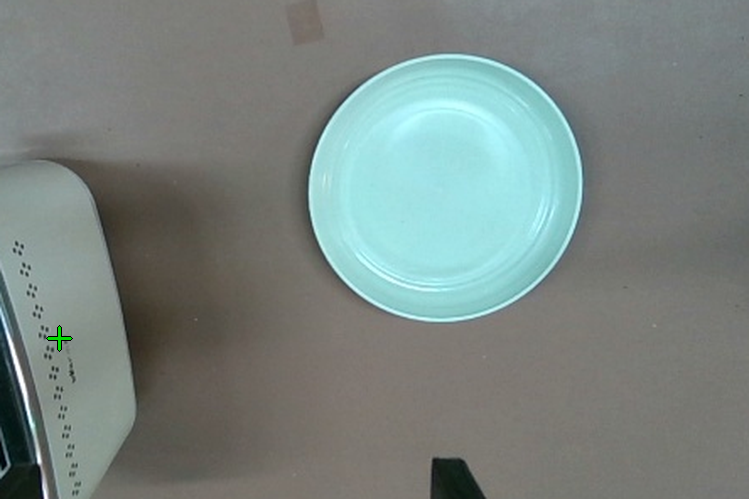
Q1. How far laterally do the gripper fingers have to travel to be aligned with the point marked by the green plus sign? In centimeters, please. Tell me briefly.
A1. About 13.0 cm left, I think.

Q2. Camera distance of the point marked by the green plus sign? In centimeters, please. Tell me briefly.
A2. 40.8 cm or so.

